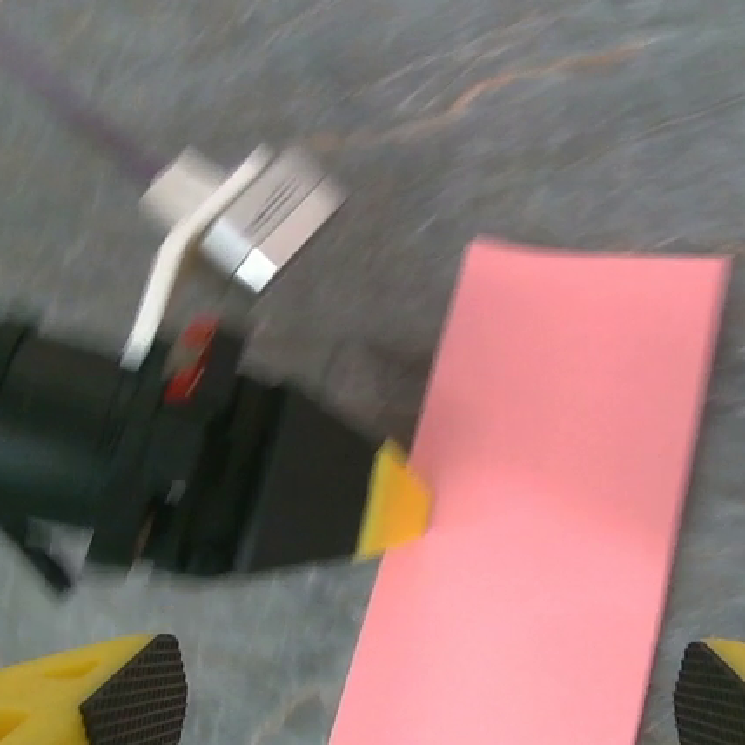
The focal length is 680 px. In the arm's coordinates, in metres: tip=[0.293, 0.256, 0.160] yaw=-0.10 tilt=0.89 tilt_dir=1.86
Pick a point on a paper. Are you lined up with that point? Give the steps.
Paper: at (496, 688)
Going straight down, the gripper lands at: (616, 663)
Offset right in the picture ≈ -0.039 m
Offset up in the picture ≈ -0.008 m
Picture right, in the arm's axes = (cos(yaw), sin(yaw)) = (cos(-0.10), sin(-0.10)) = (0.995, -0.100)
Picture up, in the arm's axes = (-sin(yaw), cos(yaw)) = (0.100, 0.995)
Move = offset right × picture right + offset up × picture up = -0.039 × (0.995, -0.100) + (-0.008) × (0.100, 0.995) = (-0.040, -0.004) m
New position = tip + move = (0.293, 0.256) + (-0.040, -0.004) = (0.253, 0.252) m
Length of the move = √((-0.040)² + (-0.004)²) = 0.040 m
Lined up (within 0.02 m)? 0.040 ≥ 0.02, so no
